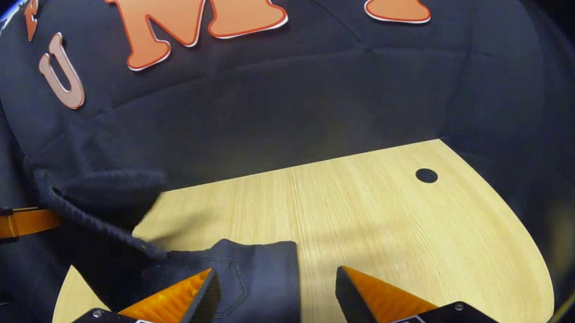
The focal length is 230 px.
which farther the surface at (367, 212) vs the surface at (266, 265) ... The surface at (367, 212)
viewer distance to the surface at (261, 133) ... 51.3 cm
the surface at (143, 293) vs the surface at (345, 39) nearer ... The surface at (143, 293)
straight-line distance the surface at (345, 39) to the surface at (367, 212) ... 37.9 cm
